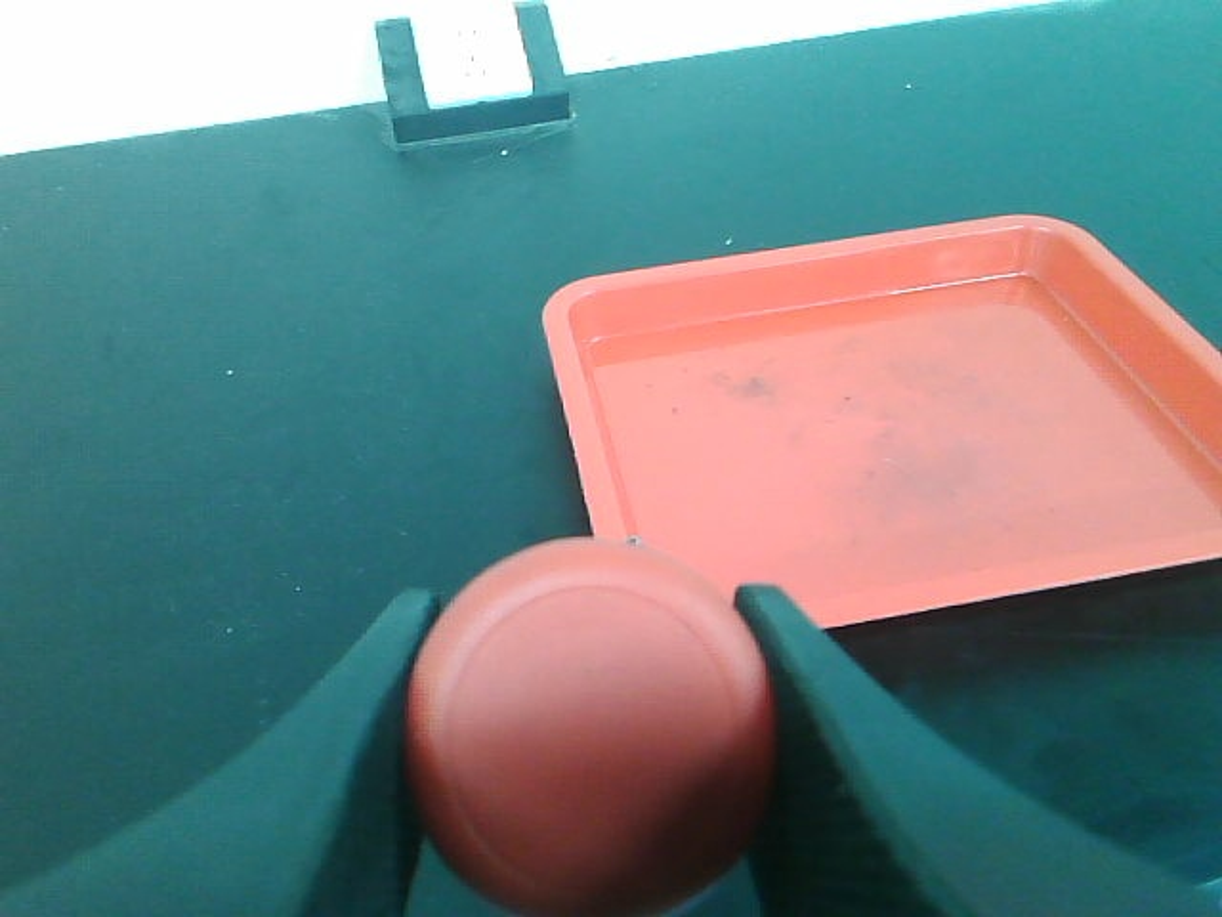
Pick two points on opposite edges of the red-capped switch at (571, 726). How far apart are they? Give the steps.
Real size ≈ 3.7 cm
Endpoints: (407, 726), (774, 726)
Apparent size = 774 - 407 = 367 px
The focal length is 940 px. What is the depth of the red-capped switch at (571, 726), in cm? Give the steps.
Distance = focal length · real size / apparent size = 940 · 3.7 / 367 = 9.5 cm
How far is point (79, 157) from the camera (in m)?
0.782
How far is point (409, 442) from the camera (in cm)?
51.0
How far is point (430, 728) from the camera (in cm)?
9.4
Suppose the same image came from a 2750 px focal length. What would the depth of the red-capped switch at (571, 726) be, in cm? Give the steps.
Distance = focal length · real size / apparent size = 2750 · 3.7 / 367 = 27.7 cm
